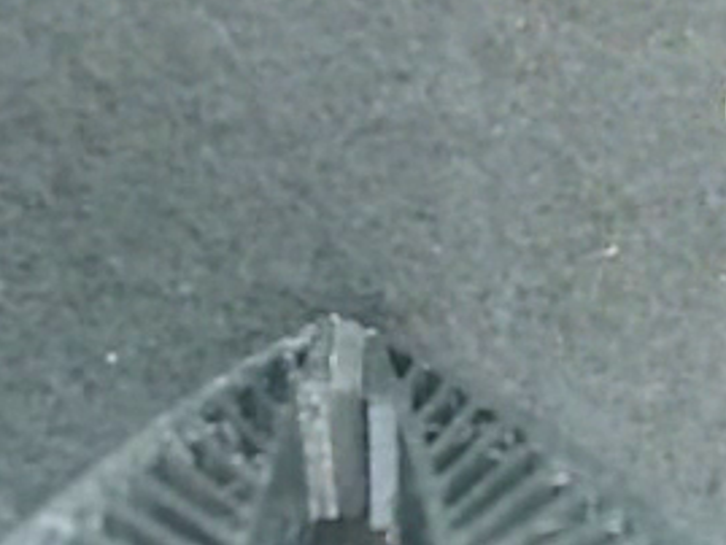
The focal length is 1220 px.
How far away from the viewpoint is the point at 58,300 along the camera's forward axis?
0.13 m

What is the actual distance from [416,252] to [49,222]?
3.9 cm

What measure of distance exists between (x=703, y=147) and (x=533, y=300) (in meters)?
0.03

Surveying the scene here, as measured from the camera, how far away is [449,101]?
13.1cm

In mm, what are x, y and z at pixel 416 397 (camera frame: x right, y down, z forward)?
(5, 12, 123)

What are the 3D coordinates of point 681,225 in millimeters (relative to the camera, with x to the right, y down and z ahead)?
(35, -5, 133)

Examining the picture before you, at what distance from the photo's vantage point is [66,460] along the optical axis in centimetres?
13.5

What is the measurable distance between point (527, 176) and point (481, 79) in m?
0.01

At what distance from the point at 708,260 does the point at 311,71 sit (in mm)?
48

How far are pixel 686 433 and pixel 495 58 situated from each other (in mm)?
47

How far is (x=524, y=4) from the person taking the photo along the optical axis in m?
0.13

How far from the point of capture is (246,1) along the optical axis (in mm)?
129

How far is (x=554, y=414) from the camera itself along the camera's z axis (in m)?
0.14

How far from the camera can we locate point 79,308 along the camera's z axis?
0.13 metres

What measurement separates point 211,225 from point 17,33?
2.9cm

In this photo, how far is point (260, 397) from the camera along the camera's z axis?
0.399ft

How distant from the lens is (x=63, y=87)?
0.425 ft

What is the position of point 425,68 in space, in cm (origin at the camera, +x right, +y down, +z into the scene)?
(0.7, -2.2, 13.0)
